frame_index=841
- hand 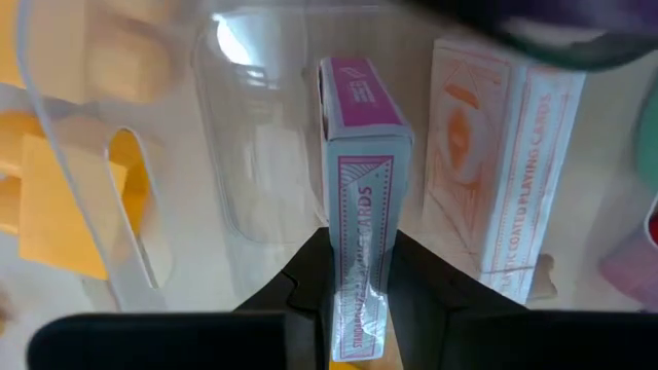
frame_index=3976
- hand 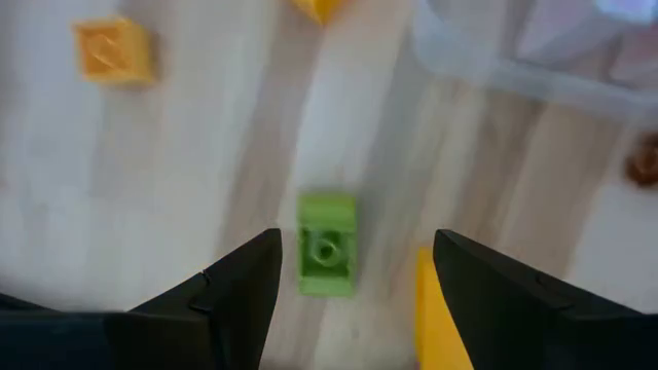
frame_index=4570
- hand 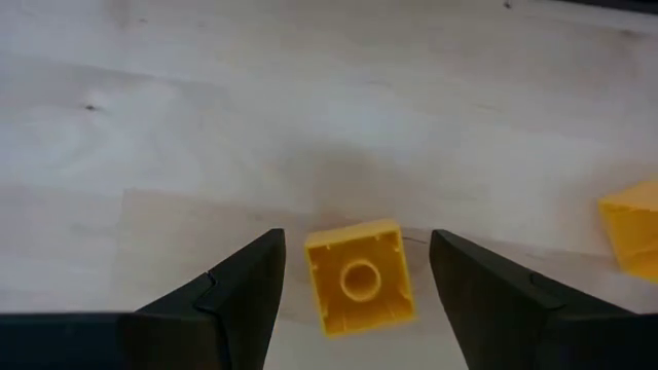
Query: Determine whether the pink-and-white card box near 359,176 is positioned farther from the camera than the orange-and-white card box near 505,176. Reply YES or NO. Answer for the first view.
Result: NO
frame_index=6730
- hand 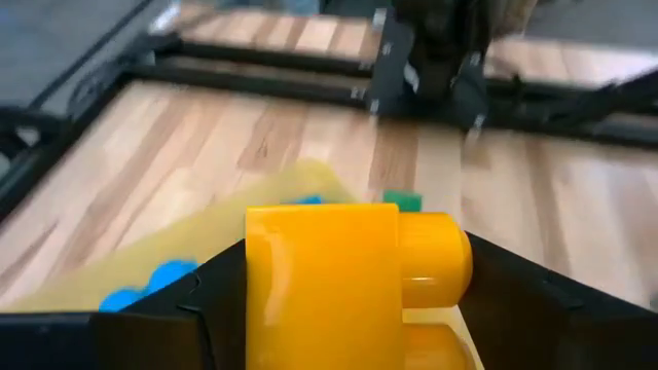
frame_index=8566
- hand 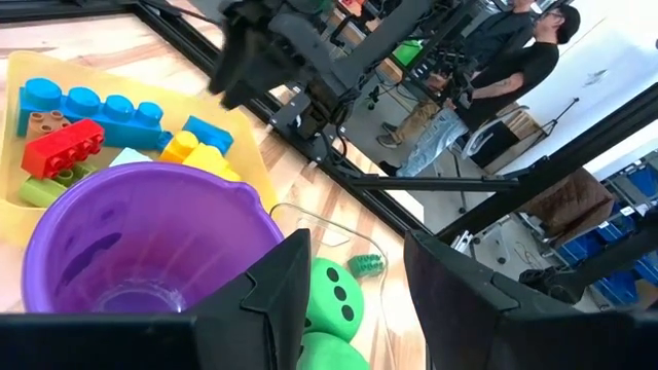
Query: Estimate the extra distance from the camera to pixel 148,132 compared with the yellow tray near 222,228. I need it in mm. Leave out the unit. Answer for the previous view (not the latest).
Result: 118
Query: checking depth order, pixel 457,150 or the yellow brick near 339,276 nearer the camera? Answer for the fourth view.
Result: yellow brick near 339,276
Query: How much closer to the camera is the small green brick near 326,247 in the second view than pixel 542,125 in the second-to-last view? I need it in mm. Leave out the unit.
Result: 152
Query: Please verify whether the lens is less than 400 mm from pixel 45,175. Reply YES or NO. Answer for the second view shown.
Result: YES
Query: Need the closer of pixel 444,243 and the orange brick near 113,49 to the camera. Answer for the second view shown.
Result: pixel 444,243
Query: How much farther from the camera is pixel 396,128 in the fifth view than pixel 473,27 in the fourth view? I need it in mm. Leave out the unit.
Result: 3214
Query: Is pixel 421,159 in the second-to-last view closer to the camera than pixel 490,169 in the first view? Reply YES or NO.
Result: NO
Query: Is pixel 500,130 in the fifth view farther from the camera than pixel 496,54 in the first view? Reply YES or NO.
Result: YES
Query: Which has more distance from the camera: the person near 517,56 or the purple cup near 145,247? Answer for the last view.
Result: person
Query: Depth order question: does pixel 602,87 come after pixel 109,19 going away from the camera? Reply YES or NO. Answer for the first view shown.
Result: YES
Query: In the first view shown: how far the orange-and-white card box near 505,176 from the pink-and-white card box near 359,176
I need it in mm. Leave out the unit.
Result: 49
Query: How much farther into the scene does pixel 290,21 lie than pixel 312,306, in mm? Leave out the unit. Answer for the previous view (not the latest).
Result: 418
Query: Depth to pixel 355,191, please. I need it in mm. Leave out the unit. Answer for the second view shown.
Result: 204
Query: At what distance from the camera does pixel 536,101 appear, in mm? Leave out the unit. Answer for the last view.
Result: 4435
